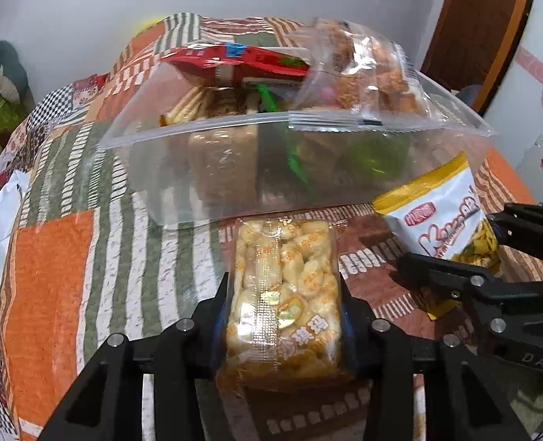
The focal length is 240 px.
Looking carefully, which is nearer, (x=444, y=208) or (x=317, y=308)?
(x=317, y=308)

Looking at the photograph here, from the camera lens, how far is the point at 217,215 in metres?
0.15

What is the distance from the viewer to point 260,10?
103.8 cm

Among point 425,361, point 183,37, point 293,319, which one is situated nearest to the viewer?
point 425,361

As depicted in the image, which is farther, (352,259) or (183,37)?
(183,37)

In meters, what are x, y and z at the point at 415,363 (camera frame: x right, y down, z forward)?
(0.047, 0.048, 0.059)

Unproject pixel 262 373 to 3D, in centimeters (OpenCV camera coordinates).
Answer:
(-0.4, 5.3, 7.3)

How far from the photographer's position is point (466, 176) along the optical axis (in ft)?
0.35

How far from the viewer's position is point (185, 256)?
142mm

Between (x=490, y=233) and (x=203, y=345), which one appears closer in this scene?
(x=203, y=345)

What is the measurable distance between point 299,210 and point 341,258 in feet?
0.14

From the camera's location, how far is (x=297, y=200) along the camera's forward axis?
0.15 m

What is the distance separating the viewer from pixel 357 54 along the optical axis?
9.6 centimetres

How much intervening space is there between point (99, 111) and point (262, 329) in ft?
1.40

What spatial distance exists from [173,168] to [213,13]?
145.3 centimetres

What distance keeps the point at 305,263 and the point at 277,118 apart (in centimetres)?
6.4

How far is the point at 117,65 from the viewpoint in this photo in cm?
48.0

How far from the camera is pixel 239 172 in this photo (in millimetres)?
126

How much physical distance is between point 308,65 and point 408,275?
0.13 meters

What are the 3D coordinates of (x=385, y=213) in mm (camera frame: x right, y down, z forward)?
(61, -4, 121)

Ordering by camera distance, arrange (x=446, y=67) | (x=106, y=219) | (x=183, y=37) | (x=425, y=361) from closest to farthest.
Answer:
(x=425, y=361), (x=106, y=219), (x=183, y=37), (x=446, y=67)

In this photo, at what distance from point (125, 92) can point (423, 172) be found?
1.446 feet

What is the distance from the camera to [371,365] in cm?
6.1
